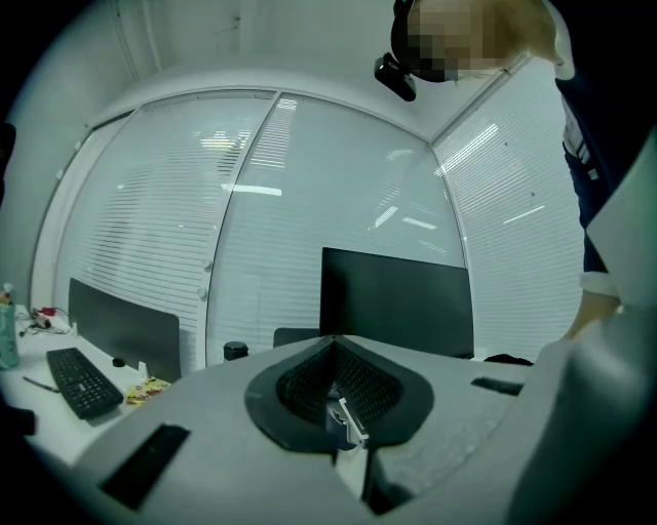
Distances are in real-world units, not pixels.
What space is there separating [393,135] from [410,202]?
605 mm

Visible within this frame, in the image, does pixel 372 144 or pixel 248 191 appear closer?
pixel 248 191

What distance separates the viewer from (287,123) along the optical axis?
66.2cm

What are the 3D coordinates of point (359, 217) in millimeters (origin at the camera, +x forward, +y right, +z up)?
(636, 125, 182)

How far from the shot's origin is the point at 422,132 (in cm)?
97.8

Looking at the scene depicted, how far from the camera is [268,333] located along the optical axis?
45.4cm

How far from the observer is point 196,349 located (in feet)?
1.189

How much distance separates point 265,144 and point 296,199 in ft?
1.169

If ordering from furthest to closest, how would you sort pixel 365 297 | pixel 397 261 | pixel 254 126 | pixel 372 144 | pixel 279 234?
pixel 372 144 > pixel 254 126 > pixel 279 234 > pixel 397 261 > pixel 365 297

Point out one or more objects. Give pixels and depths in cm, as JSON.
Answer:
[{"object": "monitor", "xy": [396, 304], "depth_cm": 37.9}]

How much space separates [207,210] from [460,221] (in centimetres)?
136.5

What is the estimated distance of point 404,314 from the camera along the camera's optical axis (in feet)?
1.241

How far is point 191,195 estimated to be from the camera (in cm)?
46.2

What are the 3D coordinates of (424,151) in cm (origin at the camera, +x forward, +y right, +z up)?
(96.3, 74.7, 87.0)

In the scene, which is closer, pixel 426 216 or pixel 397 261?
pixel 397 261

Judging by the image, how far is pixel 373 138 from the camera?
80.6cm

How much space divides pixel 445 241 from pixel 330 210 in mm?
683

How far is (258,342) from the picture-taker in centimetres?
43.8
